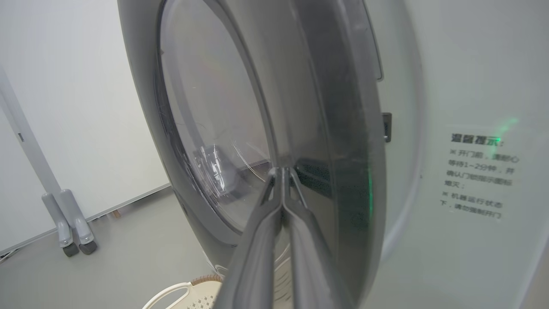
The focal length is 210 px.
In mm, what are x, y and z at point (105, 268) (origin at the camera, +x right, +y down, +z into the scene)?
(-609, 362, 741)

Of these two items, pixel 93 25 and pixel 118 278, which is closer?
pixel 118 278

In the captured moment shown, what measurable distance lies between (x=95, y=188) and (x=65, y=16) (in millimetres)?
787

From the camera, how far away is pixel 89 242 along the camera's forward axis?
0.88 meters

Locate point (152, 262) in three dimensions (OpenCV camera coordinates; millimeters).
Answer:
(-426, 329, 732)

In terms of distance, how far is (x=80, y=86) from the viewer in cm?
94.8

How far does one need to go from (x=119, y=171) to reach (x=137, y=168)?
8.8 centimetres

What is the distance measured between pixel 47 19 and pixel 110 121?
0.46 m

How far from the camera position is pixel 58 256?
86.5 centimetres

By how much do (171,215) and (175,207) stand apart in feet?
0.24

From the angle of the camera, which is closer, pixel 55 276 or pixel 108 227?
pixel 55 276

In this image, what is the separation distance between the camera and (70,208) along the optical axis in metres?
1.00

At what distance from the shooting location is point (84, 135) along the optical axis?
99.6 centimetres

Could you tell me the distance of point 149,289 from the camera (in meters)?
0.63

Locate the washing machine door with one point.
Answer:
[343, 128]

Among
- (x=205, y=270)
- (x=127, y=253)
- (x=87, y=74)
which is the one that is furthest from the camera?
(x=87, y=74)

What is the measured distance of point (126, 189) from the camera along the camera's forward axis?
44.81 inches

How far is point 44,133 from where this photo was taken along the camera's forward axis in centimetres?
90.9
